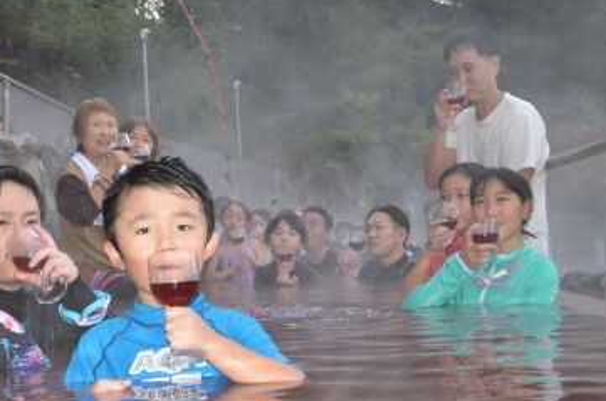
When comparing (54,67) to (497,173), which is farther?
(54,67)

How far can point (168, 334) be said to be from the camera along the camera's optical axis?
9.63 feet

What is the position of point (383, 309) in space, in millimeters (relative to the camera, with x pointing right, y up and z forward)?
(400, -547, 6542)

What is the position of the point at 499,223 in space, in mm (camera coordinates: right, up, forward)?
(834, -97, 5590)

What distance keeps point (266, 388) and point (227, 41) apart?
50832 millimetres

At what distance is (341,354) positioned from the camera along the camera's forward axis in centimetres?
416

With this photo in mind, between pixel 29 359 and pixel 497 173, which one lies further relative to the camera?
pixel 497 173

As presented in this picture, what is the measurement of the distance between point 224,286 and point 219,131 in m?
41.0

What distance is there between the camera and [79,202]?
21.6 ft

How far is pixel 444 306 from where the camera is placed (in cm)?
620

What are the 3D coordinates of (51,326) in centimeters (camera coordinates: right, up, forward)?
(-93, -47, 469)

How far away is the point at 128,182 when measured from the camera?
3.14 meters

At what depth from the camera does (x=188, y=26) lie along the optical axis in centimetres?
4991

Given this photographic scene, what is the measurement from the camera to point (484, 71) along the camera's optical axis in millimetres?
6540

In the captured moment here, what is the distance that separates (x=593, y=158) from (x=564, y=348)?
3.31m

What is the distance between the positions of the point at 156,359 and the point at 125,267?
249 mm

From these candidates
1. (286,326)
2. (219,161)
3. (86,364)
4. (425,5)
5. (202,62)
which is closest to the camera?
(86,364)

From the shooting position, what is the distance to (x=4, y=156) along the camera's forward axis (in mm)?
12488

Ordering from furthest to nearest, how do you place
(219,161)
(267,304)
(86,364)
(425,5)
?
(425,5)
(219,161)
(267,304)
(86,364)

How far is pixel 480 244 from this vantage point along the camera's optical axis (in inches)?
221

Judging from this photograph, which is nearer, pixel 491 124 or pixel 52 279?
pixel 52 279

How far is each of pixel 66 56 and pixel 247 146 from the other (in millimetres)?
18488

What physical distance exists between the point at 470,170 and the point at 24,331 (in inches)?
119
